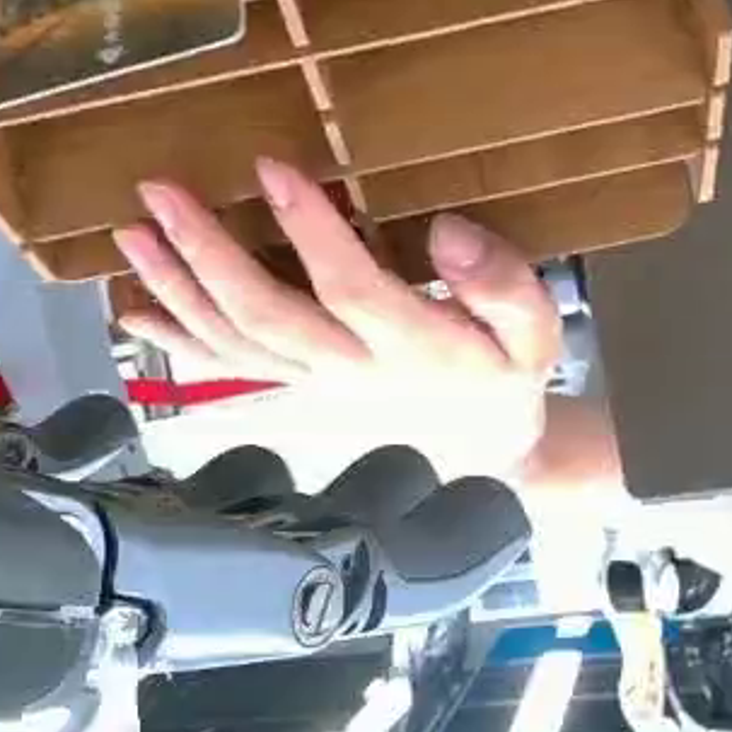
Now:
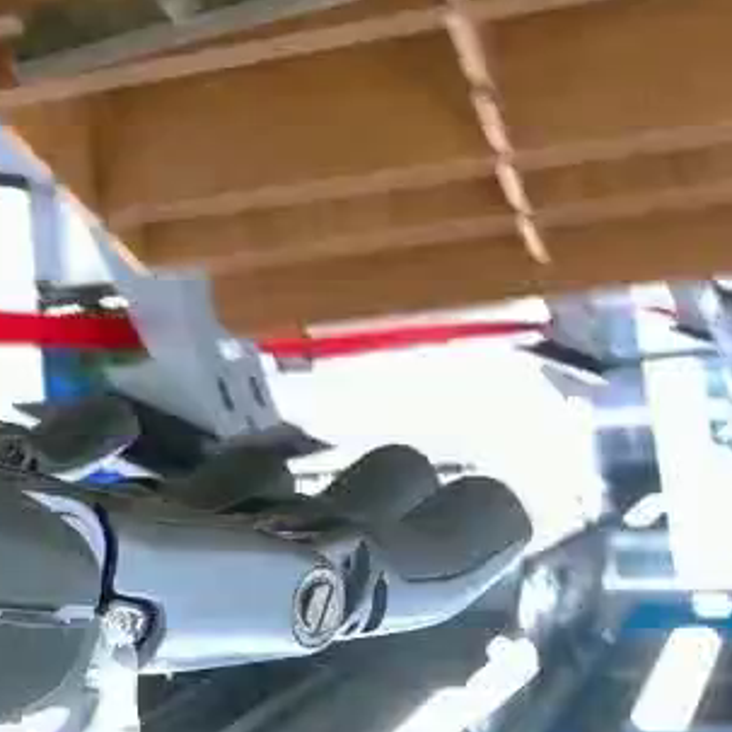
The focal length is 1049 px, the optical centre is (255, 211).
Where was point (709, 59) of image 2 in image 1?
[495, 89]
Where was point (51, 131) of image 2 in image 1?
out of view
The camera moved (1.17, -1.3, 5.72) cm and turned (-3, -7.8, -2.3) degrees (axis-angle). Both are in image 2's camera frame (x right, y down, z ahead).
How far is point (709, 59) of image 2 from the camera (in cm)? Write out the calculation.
Same point in image 1: (495, 89)
Lens distortion: small
Without the rotation = (495, 89) rotated by (3, 7.8, 2.3) degrees = (660, 40)
Shift in x = 660 - 709 = -49 px
Pixels from centre = 660 - 255 = 405 px
Depth = (focal length × move right - pixels from centre × move ahead) / shift = (1049 × 1.17 - 405 × 5.72) / (-49) = (1227.33 - 2316.6) / (-49) = -1089.27 / (-49) = 22.2 cm
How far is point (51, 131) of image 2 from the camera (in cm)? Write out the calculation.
Same point in image 1: out of view, so can't triangulate
Estimated depth ≈ 24.4 cm
